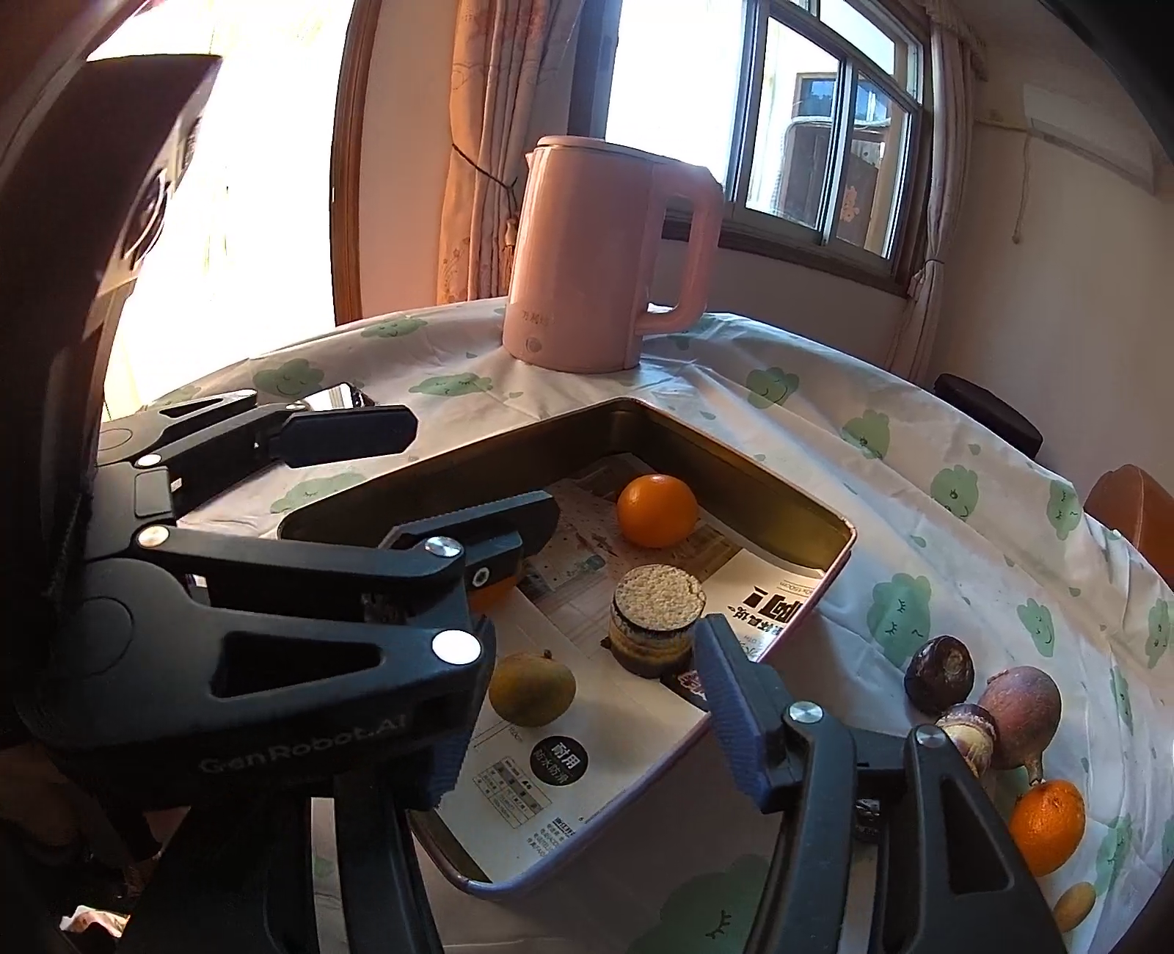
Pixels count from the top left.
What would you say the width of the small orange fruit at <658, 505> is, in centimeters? 3.9
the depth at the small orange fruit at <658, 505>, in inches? 8.0
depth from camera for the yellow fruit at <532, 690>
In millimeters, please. 133
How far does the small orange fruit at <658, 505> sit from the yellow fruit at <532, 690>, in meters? 0.104
